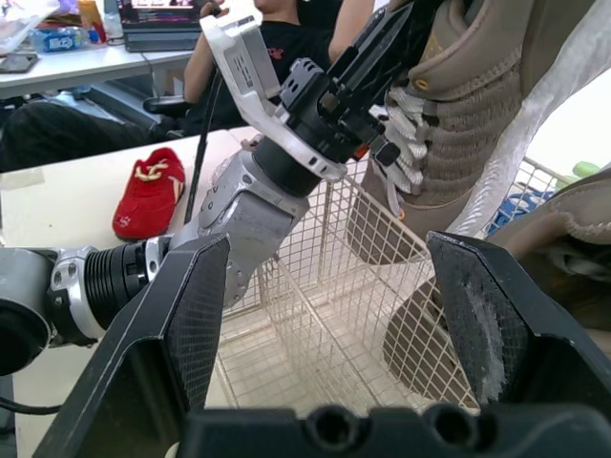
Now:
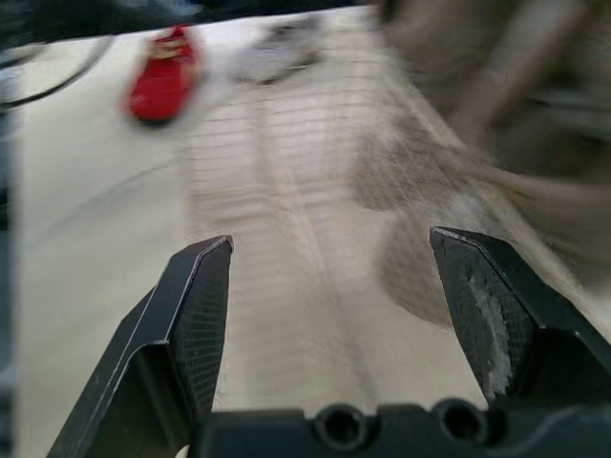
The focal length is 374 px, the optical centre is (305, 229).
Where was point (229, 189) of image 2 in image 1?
hidden
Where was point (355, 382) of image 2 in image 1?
out of view
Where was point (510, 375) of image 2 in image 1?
on the gripper
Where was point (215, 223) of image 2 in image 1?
hidden
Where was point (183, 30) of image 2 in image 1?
[164, 153]
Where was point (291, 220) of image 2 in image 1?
[288, 320]
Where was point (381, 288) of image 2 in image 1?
[383, 375]
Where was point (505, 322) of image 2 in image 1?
on the gripper
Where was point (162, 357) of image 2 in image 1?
on the gripper
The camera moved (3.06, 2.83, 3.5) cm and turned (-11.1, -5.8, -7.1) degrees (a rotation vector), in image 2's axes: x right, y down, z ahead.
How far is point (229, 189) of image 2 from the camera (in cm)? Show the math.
Match in image 1: hidden, so can't triangulate
Estimated depth ≈ 40.1 cm
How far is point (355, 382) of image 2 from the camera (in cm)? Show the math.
Match in image 1: out of view, so can't triangulate
Estimated depth ≈ 28.4 cm
